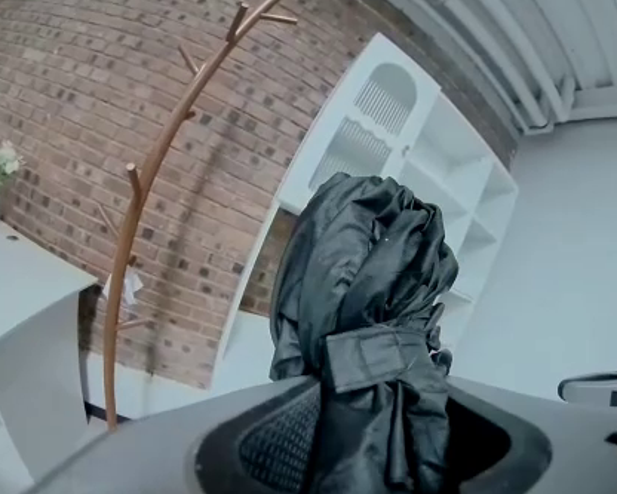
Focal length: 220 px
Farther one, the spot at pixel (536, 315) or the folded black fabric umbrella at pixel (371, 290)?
spot at pixel (536, 315)

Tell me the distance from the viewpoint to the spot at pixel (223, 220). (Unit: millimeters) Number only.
892

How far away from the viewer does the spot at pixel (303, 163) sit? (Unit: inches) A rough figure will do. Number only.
24

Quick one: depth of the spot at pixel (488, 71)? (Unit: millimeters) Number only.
851

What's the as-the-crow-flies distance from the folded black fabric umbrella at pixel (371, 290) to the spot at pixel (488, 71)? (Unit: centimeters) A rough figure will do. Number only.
162

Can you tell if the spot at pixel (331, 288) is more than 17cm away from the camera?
no

